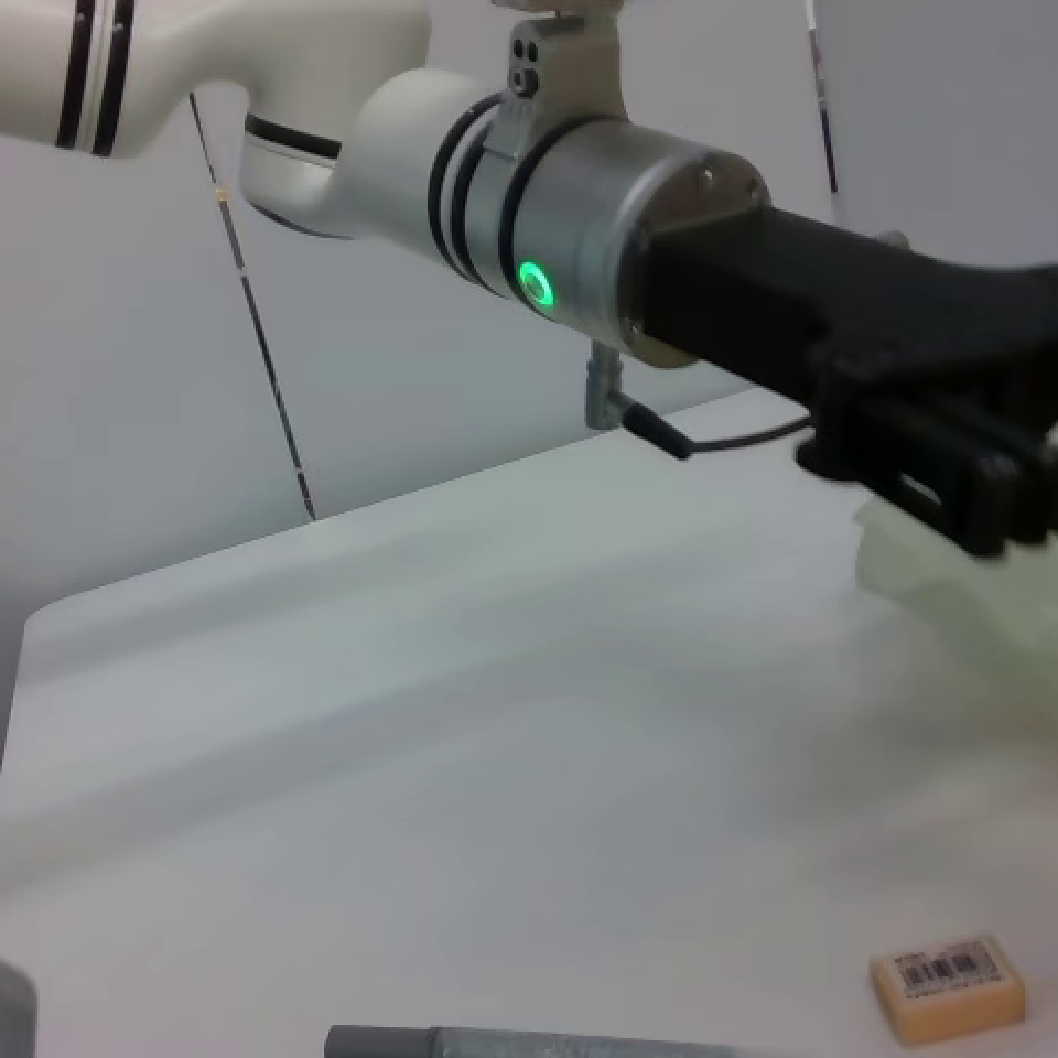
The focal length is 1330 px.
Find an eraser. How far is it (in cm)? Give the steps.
Location: (946, 988)
Edges: (880, 1005), (1019, 977)
Apparent size = √((1019 − 880)² + (1005 − 977)²) = 142 px
True size ≈ 3.3 cm
Distance from the camera = focal length × true size ÷ apparent size = 1330 × 3.3 ÷ 142 = 30.9 cm
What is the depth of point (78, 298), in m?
0.830
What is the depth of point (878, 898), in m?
0.379
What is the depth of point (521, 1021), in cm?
36.4
